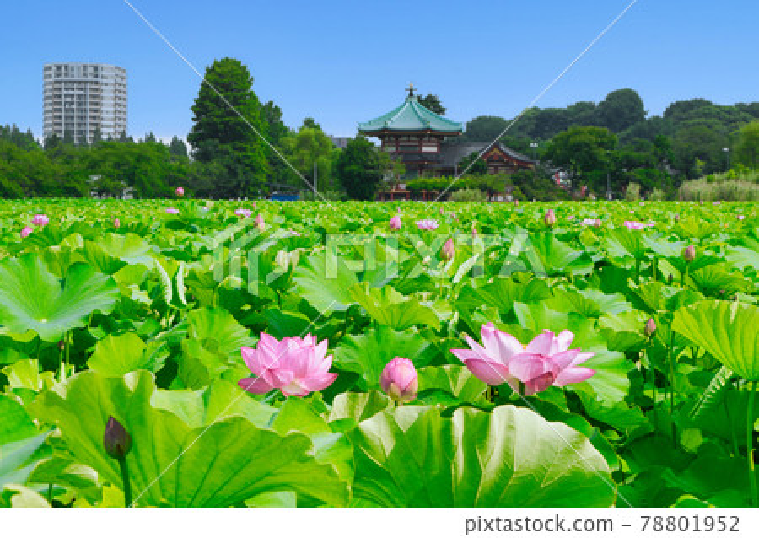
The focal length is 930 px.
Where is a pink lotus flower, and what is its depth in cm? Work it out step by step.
Location: (525, 360)
Endpoints: (451, 351), (594, 371)
Size in pixels = √((594 − 451)² + (371 − 351)²) = 144 px
Physical size ≈ 23.1 cm
Distance = focal length × physical size ÷ size in pixels = 930 × 23.1 ÷ 144 = 149.2 cm
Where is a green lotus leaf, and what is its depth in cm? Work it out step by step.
Location: (183, 446)
Endpoints: (34, 405), (344, 493)
Size in pixels = √((344 − 34)² + (493 − 405)²) = 322 px
Physical size ≈ 49.9 cm
Distance = focal length × physical size ÷ size in pixels = 930 × 49.9 ÷ 322 = 144.1 cm
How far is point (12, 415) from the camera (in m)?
1.441
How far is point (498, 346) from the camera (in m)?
1.481
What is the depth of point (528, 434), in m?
1.437
